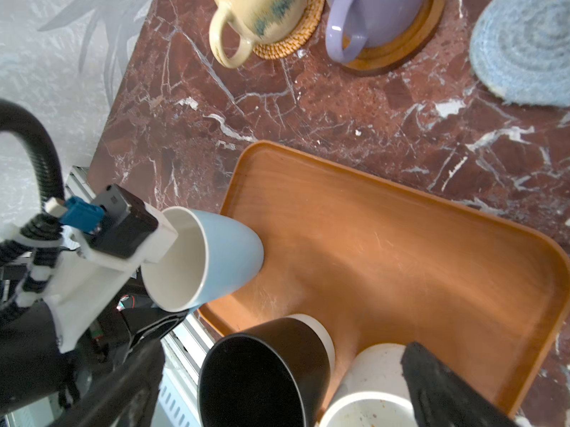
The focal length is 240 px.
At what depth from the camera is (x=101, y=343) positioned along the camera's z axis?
0.504 feet

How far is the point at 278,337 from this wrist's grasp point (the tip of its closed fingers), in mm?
87

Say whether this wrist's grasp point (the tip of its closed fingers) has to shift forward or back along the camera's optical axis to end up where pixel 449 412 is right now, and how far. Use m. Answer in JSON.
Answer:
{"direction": "back", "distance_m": 0.024}

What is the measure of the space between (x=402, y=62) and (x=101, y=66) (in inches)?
22.66

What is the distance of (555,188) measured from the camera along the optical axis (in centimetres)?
18.2

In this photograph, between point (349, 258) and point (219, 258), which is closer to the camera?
point (219, 258)

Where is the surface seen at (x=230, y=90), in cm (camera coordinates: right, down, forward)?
(-7.7, -16.2, 33.8)

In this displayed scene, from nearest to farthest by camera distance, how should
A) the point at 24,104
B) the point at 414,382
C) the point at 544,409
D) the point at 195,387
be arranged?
1. the point at 414,382
2. the point at 544,409
3. the point at 195,387
4. the point at 24,104

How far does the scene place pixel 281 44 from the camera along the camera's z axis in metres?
0.30

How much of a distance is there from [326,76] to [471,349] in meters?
0.28

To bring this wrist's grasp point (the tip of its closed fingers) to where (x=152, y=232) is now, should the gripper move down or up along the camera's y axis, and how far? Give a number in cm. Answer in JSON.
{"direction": "up", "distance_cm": 4.0}

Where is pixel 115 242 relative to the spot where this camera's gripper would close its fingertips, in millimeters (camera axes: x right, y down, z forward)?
(-95, -35, 44)

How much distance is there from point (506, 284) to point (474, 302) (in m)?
0.02

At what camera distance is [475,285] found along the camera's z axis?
19.4 cm

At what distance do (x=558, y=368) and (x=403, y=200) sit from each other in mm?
149

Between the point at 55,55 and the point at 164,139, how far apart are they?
278 millimetres

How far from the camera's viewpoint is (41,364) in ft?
0.46

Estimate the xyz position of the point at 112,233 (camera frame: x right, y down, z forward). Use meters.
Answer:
(-0.098, 0.010, 0.134)

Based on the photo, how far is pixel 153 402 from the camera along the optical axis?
0.09 meters

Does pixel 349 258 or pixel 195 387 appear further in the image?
pixel 195 387

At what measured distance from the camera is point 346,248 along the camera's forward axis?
9.53 inches

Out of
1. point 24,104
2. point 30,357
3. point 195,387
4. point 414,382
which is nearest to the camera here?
point 414,382

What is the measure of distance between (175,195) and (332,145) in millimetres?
247

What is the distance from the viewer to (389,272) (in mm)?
222

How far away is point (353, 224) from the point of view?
241 mm

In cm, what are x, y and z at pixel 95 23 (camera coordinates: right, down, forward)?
(-36.3, -34.1, 45.5)

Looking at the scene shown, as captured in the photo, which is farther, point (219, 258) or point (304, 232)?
point (304, 232)
